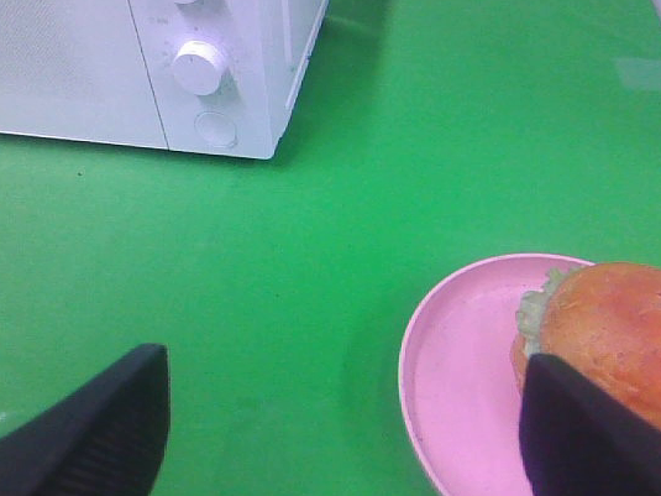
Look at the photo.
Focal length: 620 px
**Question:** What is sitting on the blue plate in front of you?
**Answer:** The plate is pink, not blue, and what looks like a burger is sitting on it.

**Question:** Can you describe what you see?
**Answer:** A burger with lettuce rests on a pink plate on a green surface, with a white box-like object with a round knob at the top left and two dark gripper fingers in the foreground.

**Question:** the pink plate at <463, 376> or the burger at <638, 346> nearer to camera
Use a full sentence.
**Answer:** Of the burger at <638, 346> and the pink plate at <463, 376>, the one nearer the lens is the burger.

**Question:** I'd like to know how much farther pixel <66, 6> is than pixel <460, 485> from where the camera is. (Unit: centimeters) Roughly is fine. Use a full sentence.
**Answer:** The distance from the camera to pixel <66, 6> minus the distance to pixel <460, 485> comes out to 8cm.

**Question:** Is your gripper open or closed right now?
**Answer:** It is open.

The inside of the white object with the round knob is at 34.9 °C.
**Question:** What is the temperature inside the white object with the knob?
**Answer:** 34.9 °C

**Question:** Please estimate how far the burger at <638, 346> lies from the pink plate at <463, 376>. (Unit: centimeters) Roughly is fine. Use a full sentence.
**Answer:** Between the burger at <638, 346> and the pink plate at <463, 376>, the distance is 12cm.

